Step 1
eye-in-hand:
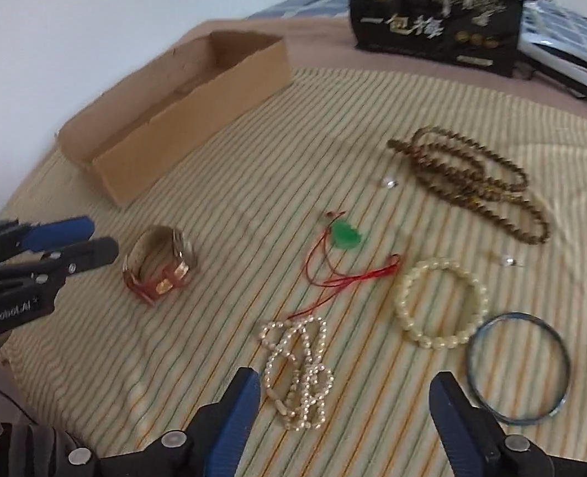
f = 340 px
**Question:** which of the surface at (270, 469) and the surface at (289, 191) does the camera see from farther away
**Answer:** The surface at (289, 191) is further.

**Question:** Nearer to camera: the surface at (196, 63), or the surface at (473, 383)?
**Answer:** The surface at (473, 383) is closer.

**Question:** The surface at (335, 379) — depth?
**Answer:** Roughly 6.8 inches from the viewpoint.

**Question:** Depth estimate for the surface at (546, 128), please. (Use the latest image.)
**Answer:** 10.7 inches.

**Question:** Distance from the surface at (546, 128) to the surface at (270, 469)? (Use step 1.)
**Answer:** I get 15.2 inches.

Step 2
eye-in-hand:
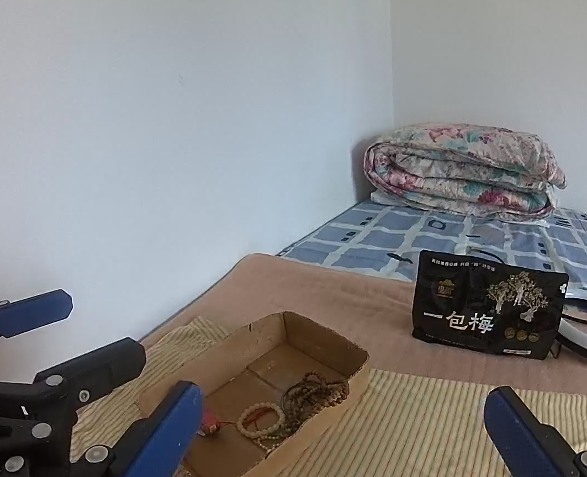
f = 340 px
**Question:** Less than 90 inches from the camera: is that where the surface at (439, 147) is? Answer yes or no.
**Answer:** Yes

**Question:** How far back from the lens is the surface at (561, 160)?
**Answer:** Around 46.7 inches.

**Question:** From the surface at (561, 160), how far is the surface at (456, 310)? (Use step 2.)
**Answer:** They're about 52.0 inches apart.

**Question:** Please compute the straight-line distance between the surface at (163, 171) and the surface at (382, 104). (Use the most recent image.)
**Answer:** I'd say 46.0 inches.

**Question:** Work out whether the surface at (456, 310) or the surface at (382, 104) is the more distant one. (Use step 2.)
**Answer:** The surface at (382, 104) is further.

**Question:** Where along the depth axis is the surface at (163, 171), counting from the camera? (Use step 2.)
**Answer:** Depth: 23.0 inches.

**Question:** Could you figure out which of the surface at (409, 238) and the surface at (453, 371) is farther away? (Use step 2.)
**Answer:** The farther one is the surface at (409, 238).

